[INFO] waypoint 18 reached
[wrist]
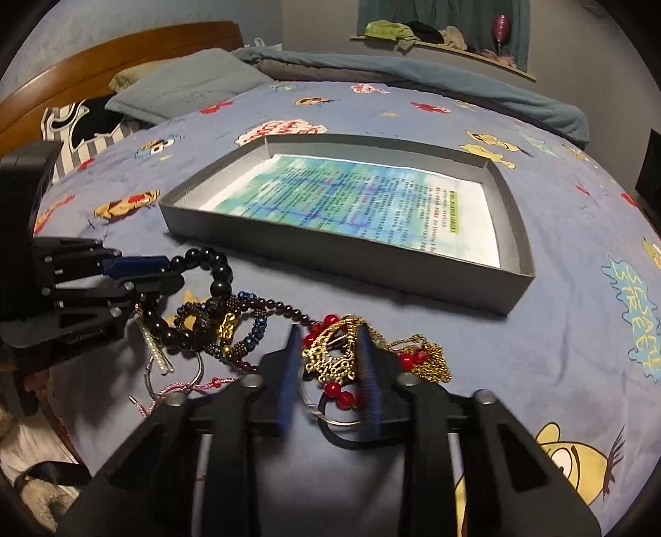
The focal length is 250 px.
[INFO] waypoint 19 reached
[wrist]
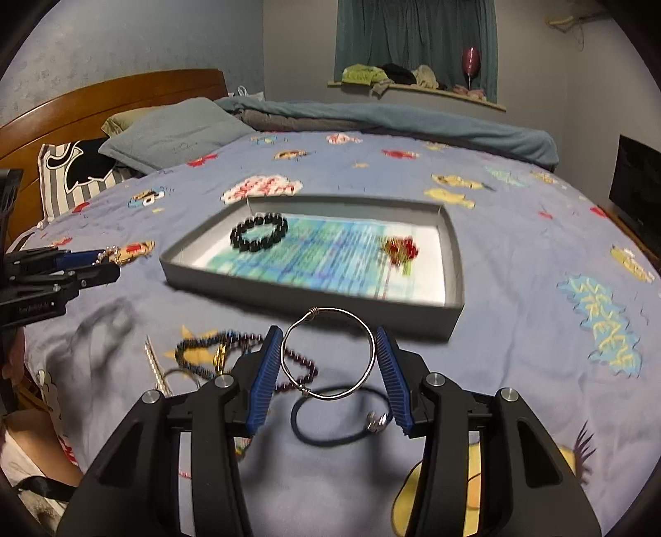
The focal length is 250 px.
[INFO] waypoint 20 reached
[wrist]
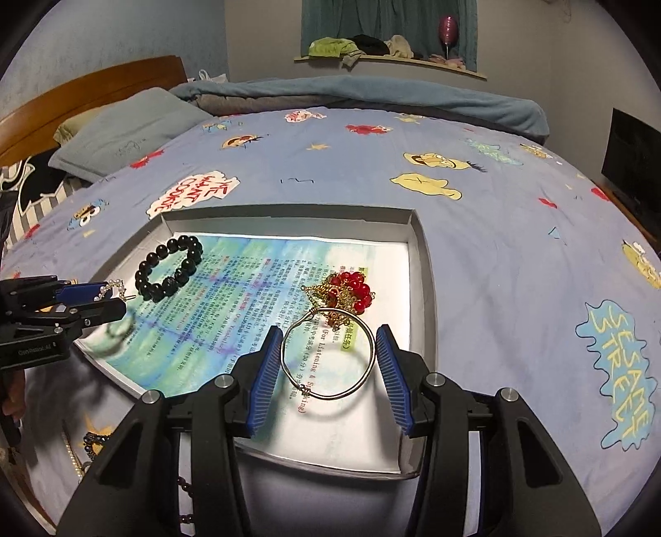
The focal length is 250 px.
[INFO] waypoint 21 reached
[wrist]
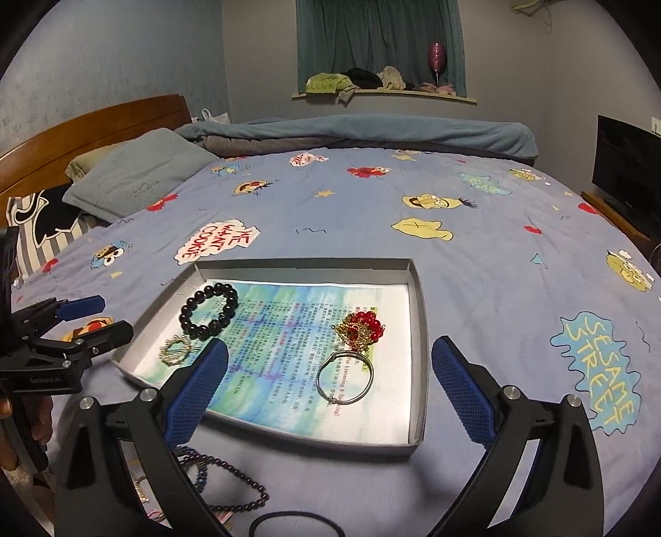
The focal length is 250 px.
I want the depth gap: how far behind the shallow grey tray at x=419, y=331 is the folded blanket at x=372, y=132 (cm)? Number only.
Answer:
78.9
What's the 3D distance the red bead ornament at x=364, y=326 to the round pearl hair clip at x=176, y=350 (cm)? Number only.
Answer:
20.3
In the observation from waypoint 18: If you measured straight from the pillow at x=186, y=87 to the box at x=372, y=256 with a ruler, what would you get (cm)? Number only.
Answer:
99.2
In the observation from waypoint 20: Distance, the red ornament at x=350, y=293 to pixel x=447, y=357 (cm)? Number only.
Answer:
7.8
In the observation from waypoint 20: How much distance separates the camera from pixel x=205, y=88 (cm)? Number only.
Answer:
93.5
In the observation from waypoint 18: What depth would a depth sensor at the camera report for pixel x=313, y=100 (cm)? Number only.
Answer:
61.7
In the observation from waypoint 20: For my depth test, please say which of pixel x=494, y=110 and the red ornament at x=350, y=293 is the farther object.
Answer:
pixel x=494, y=110
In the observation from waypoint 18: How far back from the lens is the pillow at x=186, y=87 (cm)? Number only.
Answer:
64.0
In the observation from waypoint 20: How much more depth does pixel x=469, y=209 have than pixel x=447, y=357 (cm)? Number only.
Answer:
13.0
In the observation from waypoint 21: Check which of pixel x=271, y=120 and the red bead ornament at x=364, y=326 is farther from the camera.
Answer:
pixel x=271, y=120
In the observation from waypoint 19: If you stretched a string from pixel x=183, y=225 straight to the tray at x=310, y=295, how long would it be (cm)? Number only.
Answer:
30.8
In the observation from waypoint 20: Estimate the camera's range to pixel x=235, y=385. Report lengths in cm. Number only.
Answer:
7.2
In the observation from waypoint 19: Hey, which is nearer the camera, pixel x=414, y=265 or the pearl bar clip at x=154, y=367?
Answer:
pearl bar clip at x=154, y=367
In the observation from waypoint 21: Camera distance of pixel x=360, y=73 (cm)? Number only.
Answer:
177.7
